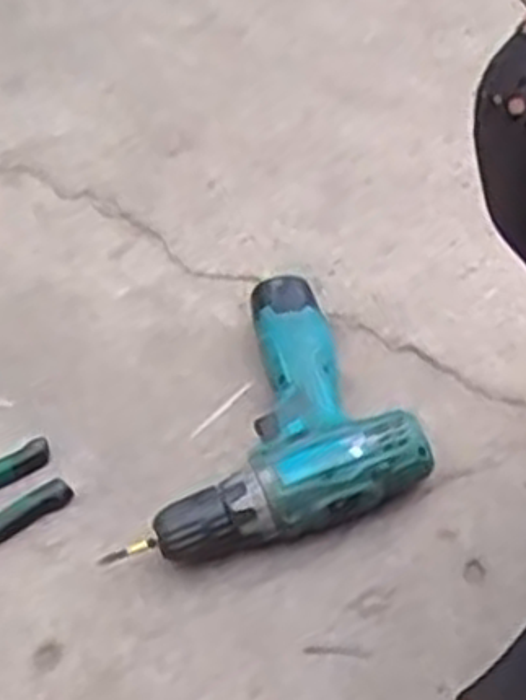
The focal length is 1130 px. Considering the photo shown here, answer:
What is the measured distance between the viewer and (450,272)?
876 mm

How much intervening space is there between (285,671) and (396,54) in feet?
1.91

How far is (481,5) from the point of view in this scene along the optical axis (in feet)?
3.49

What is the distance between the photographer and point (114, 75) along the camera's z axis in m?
1.08

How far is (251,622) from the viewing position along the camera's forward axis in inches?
28.79

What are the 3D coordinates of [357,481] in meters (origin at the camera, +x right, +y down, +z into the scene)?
(0.060, 0.082, 0.734)

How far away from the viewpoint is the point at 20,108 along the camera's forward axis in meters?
1.04

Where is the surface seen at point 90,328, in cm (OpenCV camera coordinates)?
(-13.5, -1.7, 87.8)

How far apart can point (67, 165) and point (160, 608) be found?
42.7cm

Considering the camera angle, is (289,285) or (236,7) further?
(236,7)

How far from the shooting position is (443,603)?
728 mm

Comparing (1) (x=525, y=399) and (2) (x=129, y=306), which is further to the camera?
(2) (x=129, y=306)

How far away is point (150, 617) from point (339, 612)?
0.391 feet

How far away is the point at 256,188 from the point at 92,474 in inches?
11.56

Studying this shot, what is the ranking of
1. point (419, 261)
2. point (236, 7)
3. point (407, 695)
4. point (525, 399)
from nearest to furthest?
point (407, 695), point (525, 399), point (419, 261), point (236, 7)

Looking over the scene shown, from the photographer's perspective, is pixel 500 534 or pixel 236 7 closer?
pixel 500 534

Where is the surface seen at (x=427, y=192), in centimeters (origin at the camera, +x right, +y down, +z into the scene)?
(13.7, -13.1, 93.2)

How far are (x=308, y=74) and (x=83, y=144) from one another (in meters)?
0.22

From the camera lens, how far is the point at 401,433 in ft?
2.44

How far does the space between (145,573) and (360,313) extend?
0.25 metres

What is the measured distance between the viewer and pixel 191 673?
0.71 metres

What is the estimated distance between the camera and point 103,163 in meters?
0.99

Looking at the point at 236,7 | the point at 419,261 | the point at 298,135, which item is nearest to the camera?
the point at 419,261
